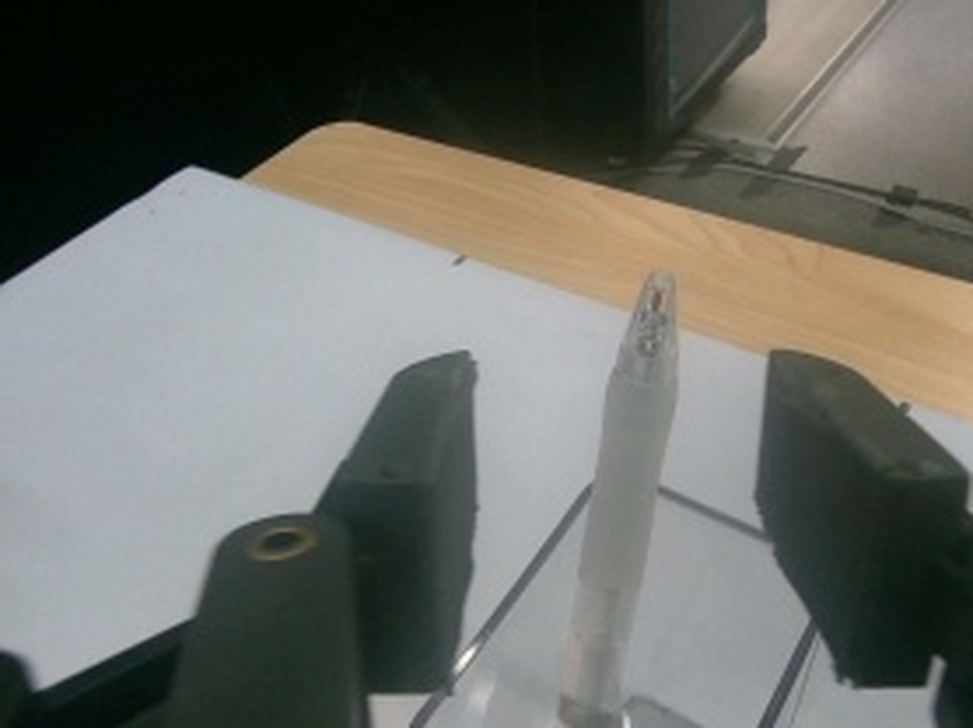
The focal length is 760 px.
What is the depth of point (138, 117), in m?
1.03
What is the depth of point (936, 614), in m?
0.08
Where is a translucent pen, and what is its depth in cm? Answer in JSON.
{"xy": [628, 526], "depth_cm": 12.8}
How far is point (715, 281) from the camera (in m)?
0.35
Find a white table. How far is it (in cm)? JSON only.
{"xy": [85, 383], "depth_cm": 32.4}
